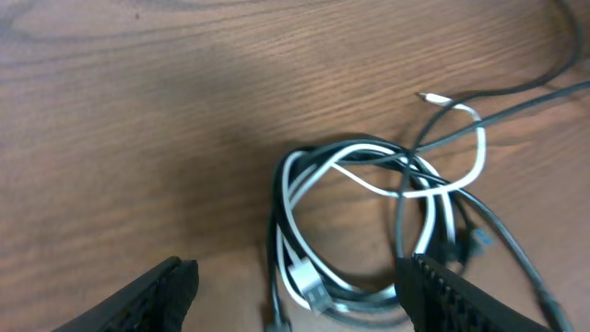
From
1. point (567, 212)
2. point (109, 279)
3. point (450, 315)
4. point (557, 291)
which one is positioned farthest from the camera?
point (567, 212)

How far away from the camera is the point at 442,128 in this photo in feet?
0.786

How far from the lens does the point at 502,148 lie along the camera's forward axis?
0.238 metres

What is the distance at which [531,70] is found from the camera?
0.268 m

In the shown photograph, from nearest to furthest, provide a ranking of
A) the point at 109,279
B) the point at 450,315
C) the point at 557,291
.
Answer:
the point at 450,315 → the point at 109,279 → the point at 557,291

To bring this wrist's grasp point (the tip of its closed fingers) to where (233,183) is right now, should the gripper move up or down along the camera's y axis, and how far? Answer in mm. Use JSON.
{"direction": "up", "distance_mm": 22}

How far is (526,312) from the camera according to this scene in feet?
0.644

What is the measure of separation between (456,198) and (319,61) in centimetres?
15.3

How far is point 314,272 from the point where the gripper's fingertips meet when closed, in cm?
8.2

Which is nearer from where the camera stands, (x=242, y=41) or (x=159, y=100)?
(x=159, y=100)

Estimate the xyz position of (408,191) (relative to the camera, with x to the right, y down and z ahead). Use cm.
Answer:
(8.0, 1.8, 21.5)

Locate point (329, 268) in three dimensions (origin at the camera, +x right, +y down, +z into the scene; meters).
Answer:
(0.021, 0.067, 0.195)

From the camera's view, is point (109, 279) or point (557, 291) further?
point (557, 291)

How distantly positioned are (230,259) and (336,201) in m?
0.081

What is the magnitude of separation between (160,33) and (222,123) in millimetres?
100

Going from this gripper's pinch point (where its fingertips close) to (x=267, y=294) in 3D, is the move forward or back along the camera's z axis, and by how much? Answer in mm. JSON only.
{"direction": "forward", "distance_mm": 92}

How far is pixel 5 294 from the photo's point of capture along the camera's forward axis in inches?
6.91

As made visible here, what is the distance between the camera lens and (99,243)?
0.620 feet

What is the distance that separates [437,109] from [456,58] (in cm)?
6.0

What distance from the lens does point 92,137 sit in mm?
213

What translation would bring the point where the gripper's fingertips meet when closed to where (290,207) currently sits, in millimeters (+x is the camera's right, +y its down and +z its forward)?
(-3, -7, 95)

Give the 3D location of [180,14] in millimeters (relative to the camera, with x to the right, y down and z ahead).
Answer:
(-102, -132, 257)

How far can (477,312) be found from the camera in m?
0.062

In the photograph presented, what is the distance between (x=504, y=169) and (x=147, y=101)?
0.280 m

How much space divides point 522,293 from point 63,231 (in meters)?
0.306

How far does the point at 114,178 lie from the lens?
0.204m

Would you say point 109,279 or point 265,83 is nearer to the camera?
point 109,279
